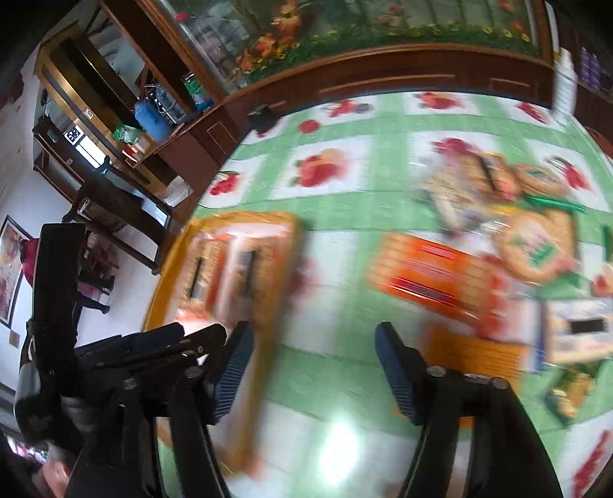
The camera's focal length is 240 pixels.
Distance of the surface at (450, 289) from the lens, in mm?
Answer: 166 mm
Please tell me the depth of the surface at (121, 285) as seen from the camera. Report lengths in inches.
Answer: 79.3 in
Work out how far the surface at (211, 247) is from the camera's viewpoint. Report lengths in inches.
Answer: 11.8 in
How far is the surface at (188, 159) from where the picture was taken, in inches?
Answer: 50.3 in
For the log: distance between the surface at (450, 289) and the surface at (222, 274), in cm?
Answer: 25.1 cm
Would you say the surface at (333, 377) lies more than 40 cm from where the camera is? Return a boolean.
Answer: false
